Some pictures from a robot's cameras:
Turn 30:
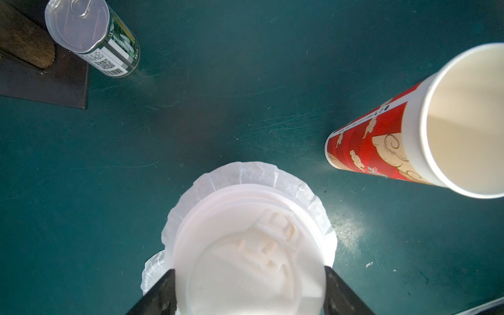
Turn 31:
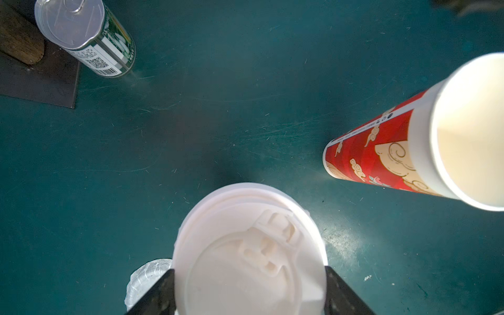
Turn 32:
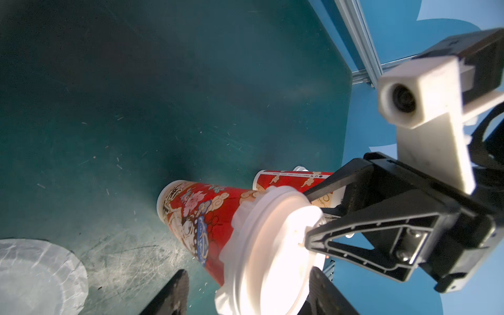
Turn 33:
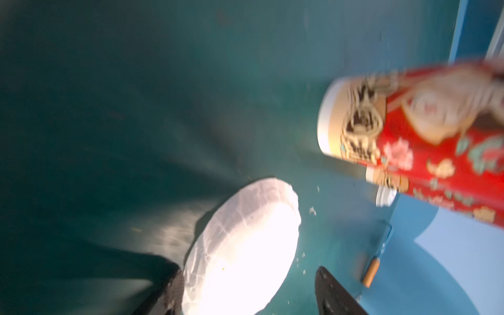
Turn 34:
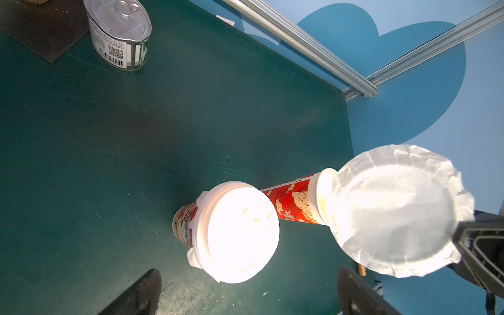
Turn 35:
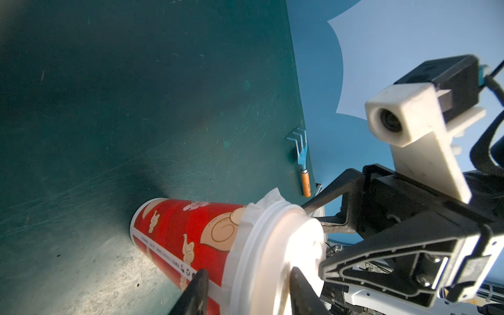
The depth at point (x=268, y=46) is 0.36 m.
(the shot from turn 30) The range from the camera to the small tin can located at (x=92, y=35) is 0.21 m.
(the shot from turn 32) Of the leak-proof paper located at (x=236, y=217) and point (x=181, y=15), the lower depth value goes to the leak-proof paper located at (x=236, y=217).
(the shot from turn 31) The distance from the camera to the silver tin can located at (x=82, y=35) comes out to 0.20 m.
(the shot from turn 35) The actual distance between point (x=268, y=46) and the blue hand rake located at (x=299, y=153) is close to 0.25 m.
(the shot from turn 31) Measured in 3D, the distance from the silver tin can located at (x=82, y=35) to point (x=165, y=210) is 0.22 m.
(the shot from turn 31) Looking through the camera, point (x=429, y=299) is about 0.28 m away.
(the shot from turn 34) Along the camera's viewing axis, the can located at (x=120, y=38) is 0.23 m out.
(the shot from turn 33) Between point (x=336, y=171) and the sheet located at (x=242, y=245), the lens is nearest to the sheet located at (x=242, y=245).
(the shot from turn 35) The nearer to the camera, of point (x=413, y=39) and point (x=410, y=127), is point (x=410, y=127).
